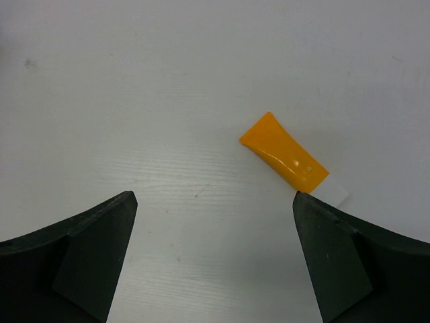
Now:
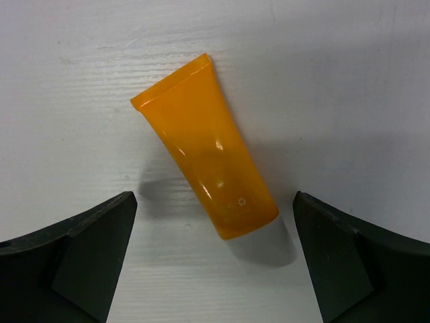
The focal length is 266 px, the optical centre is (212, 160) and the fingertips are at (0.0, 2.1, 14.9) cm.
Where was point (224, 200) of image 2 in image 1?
[301, 170]
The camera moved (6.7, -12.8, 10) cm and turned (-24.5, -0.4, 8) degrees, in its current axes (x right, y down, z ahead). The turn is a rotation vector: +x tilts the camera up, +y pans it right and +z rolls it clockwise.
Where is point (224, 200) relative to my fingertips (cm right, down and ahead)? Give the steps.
Same point in image 1: (301, 170)
Lens distortion: small
Without the rotation = (301, 170) rotated by (24.5, 0.4, -8) degrees = (303, 36)
Disparity in y = 36 - 200 = -164 px
Pixels from centre = 36 - 160 = -124 px
Depth = (focal length * move down - pixels from centre * move ahead) / disparity = (266 * (-12.8) - (-124) * 10) / (-164) = (-3404.8 - (-1240)) / (-164) = -2164.8 / (-164) = 13.2 cm
Right of the camera = (x - centre x) * depth / focal length = (224 - 212) * 13.2 / 266 = 0.6 cm
Down from the camera = (y - centre y) * depth / focal length = (200 - 160) * 13.2 / 266 = 2.0 cm
From the fingertips = (right, down, depth) - fingertips = (0.6, 2.0, 13.2) - (0.0, 2.1, 14.9) = (0.6, -0.1, -1.7) cm
Between the fingers? maybe
